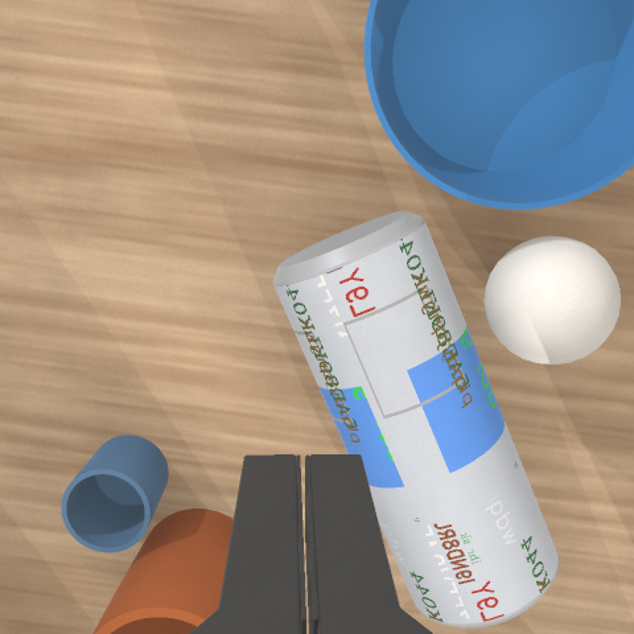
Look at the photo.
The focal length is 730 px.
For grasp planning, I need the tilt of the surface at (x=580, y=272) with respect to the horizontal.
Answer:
36 degrees
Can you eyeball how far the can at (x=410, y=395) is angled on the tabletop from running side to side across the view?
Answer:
67 degrees
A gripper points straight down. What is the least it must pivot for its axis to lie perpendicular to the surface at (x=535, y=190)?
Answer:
74 degrees
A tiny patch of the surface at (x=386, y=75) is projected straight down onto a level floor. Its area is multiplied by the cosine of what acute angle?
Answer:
68 degrees
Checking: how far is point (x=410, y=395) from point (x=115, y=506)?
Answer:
132 mm
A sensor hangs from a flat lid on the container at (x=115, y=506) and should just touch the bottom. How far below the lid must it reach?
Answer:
32 mm
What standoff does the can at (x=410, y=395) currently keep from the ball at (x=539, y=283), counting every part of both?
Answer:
8 mm
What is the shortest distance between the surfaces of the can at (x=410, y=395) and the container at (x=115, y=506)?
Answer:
69 mm
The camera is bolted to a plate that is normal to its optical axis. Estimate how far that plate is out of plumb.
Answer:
78 degrees
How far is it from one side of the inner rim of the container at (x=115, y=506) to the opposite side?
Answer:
28 mm
